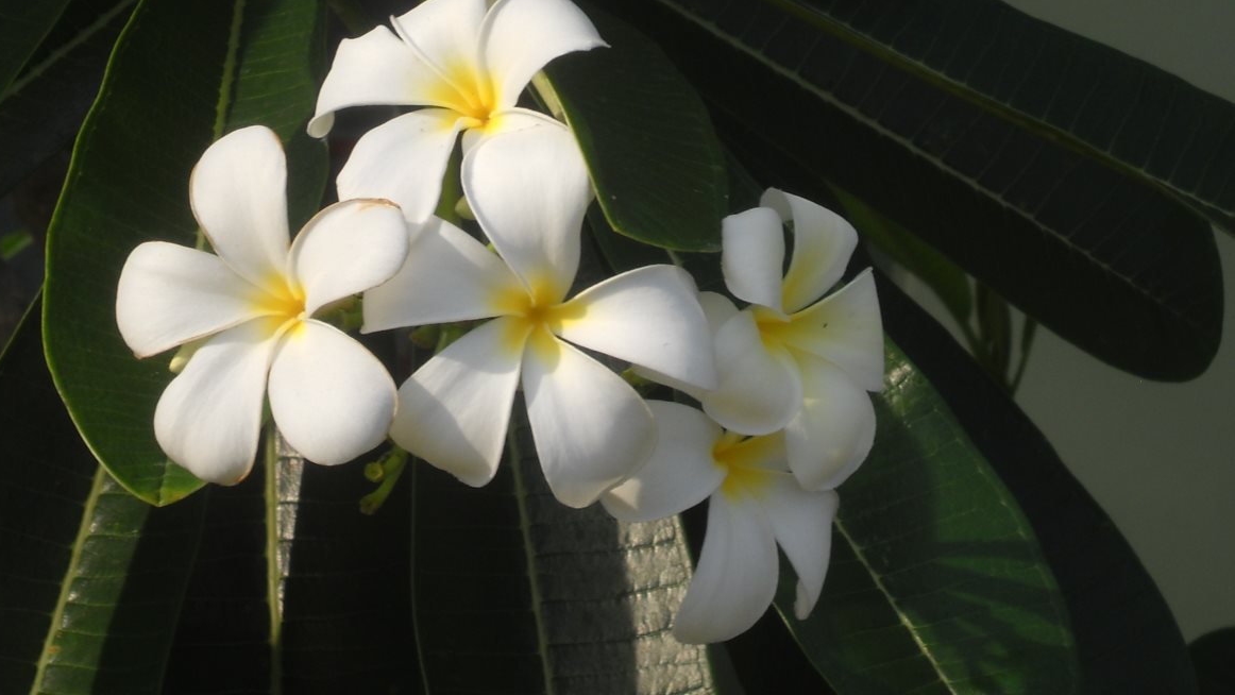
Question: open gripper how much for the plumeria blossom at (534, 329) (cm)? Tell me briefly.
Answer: Best guess: 7.6 centimeters.

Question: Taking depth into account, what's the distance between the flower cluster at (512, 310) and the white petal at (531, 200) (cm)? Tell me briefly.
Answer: 2.4 centimeters or so.

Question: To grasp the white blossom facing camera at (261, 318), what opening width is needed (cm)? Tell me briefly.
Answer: 7.2 centimeters wide.

